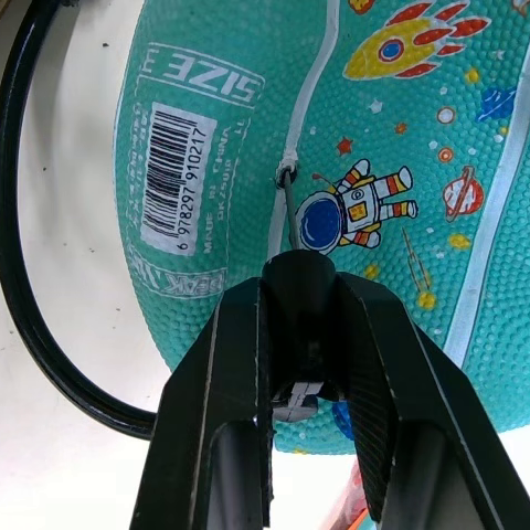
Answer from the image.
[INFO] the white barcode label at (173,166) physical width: 13 mm
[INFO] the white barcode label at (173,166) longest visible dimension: 33 mm
